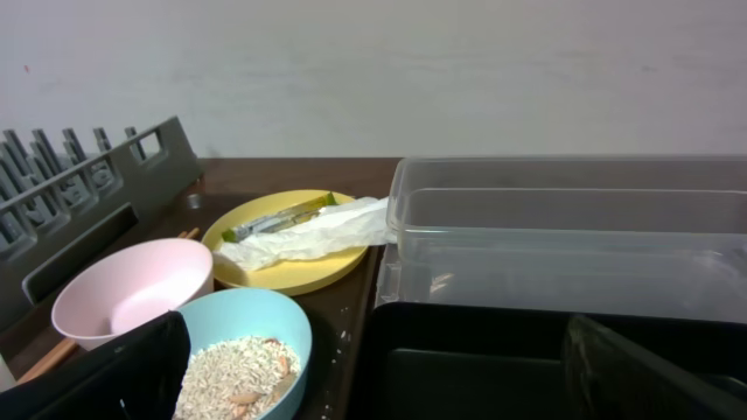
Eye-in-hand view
Compared to the light-blue bowl @ <231, 314>, does the white napkin @ <348, 225> lie to the left or the right in this wrist-camera image? Answer in JSON. Answer: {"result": "right"}
how far and which way, in camera directions (left/right, up/down, forward/back), is the white napkin @ <348, 225> from the plate @ <294, 278>? Measure in millimeters. Positive means right and down and forward. Answer in JSON. Answer: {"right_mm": 52, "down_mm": -51, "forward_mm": 18}
is the light-blue bowl @ <231, 314> down or up from the white napkin @ <348, 225> in the frame
Answer in JSON. Answer: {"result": "down"}
